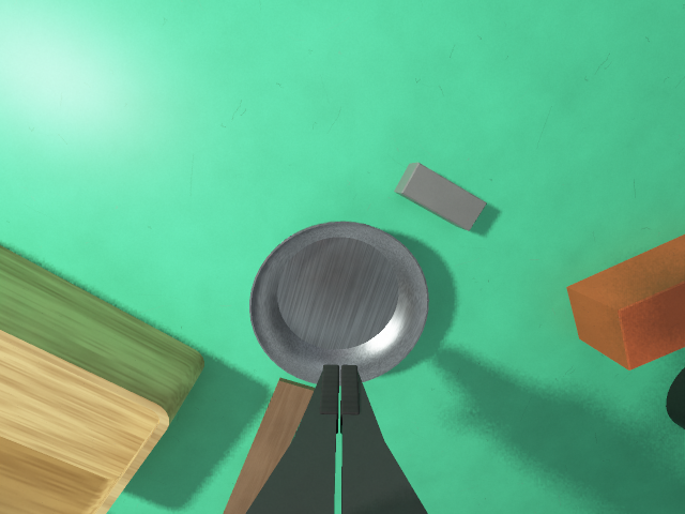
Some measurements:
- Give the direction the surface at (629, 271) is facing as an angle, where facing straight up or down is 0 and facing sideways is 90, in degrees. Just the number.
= 90
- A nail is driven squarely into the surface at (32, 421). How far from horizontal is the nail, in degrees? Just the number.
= 90
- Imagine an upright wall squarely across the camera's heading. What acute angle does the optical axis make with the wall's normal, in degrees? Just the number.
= 74
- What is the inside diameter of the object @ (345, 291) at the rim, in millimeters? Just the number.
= 108
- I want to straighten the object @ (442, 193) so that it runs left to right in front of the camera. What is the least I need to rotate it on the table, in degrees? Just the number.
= 28
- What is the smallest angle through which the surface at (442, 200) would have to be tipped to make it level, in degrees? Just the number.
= 0
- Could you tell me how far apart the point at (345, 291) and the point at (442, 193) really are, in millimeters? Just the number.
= 88
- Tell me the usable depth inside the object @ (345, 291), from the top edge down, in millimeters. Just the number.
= 22
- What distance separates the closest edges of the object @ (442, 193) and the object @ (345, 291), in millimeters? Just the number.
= 25
